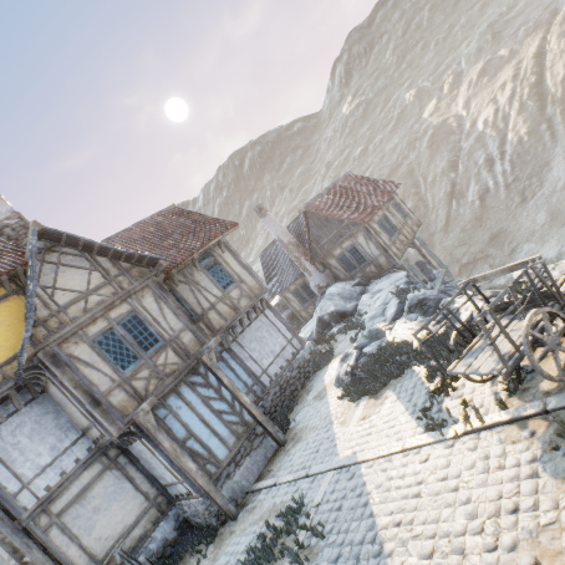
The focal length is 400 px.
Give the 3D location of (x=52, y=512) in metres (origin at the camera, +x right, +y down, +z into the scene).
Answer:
(-6.30, 6.32, 11.10)

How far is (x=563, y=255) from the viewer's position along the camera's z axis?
29.5m

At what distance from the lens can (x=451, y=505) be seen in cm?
598

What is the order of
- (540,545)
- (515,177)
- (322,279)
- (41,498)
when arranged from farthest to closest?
(515,177), (322,279), (41,498), (540,545)

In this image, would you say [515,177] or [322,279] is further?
[515,177]

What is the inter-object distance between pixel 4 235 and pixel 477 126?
5243 centimetres

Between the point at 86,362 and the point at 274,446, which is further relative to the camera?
the point at 274,446

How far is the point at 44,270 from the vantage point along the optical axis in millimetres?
11734

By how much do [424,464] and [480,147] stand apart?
4835cm

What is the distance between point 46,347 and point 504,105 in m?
53.8

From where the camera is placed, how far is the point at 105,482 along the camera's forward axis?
12.1 m

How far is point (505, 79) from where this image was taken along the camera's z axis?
50140 mm

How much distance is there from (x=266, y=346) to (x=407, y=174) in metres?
48.9

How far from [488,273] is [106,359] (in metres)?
10.1

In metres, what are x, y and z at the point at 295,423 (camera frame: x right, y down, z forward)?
(0.47, 4.90, 13.80)

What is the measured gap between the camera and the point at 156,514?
1248 centimetres

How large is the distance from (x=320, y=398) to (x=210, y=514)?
4951 mm

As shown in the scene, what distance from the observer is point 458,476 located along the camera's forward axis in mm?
6353

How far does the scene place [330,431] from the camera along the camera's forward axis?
36.9 feet

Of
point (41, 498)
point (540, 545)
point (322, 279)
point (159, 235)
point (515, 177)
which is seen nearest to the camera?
point (540, 545)

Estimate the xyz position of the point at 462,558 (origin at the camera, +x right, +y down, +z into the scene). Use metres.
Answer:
(2.36, 3.61, 5.16)

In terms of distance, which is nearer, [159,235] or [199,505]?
[199,505]

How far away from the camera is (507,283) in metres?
32.2
